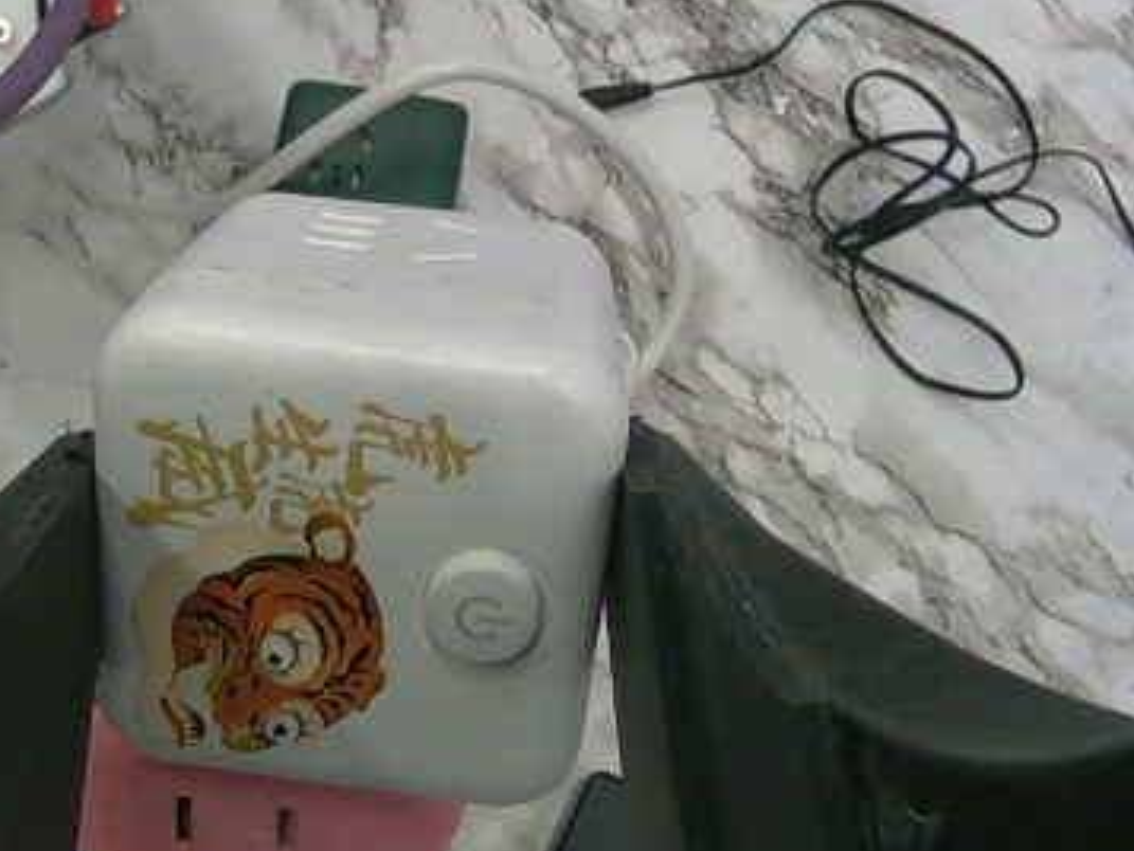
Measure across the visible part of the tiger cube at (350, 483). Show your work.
True span: about 7.2 cm
Endpoints: (311, 778), (387, 206)
Apparent span = sqrt((387 - 311)^2 + (778 - 206)^2) = 577 px
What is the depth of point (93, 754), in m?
0.118
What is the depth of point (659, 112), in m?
0.456
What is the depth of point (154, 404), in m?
0.129
